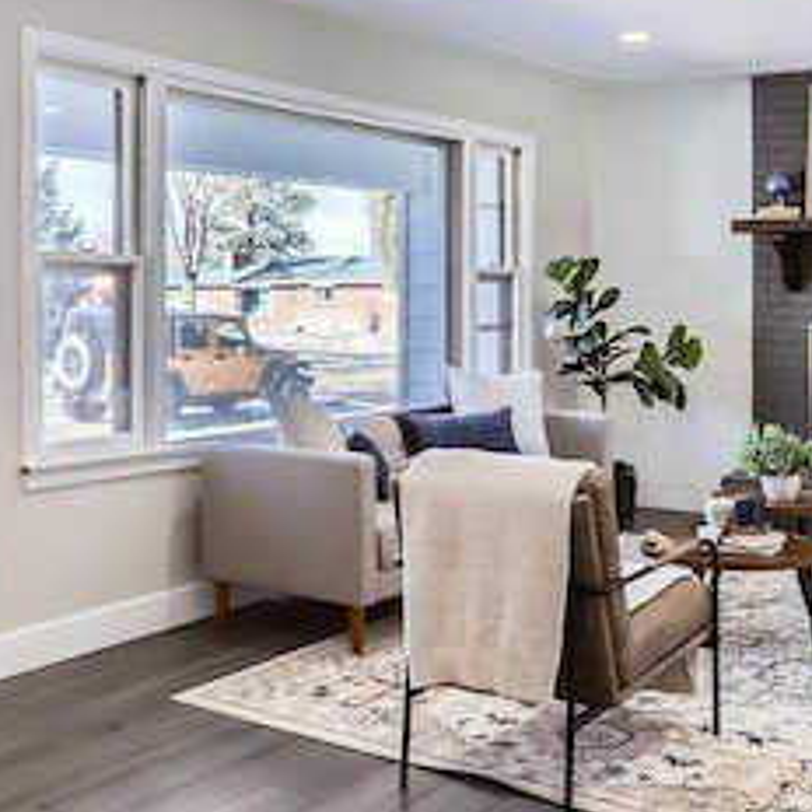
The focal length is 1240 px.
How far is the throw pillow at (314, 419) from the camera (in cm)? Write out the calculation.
Opposite edges: (277, 427), (342, 427)
True size ≈ 25.1 cm
Size in pixels = 342 − 277 = 65 px
Depth = focal length × true size / size in pixels = 1240 × 25.1 / 65 = 478.8 cm
